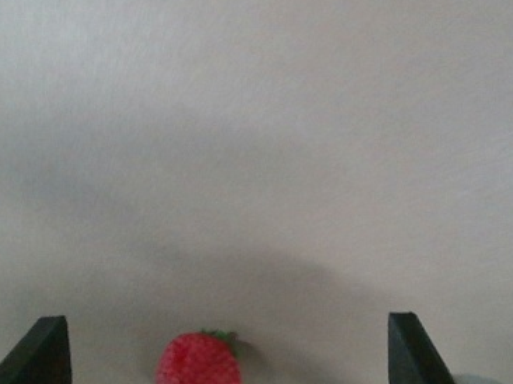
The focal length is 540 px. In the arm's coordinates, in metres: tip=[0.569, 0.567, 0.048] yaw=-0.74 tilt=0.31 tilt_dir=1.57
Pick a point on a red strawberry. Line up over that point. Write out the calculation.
Red strawberry: at (198, 373)
Going straight down, the gripper lands at: (261, 294)
Offset right in the image ≈ -0.017 m
Offset up in the image ≈ -0.023 m
Image right, in the arm's axes = (cos(yaw), sin(yaw)) = (cos(-0.74), sin(-0.74)) = (0.738, -0.674)
Image up, in the arm's axes = (-sin(yaw), cos(yaw)) = (0.674, 0.738)
Move = offset right × image right + offset up × image up = -0.017 × (0.738, -0.674) + (-0.023) × (0.674, 0.738) = (-0.028, -0.006) m
Target = tip + move = (0.569, 0.567) + (-0.028, -0.006) = (0.541, 0.561) m
Length of the move = √((-0.028)² + (-0.006)²) = 0.029 m
Already lined up (within 0.02 m)? 0.029 ≥ 0.02, so no
